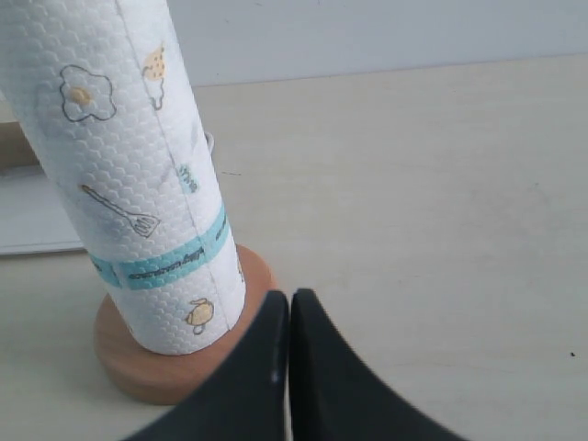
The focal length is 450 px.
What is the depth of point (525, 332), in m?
0.290
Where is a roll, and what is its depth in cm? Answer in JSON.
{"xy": [130, 175], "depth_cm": 18.7}
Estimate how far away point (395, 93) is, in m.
0.590
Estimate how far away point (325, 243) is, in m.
0.378
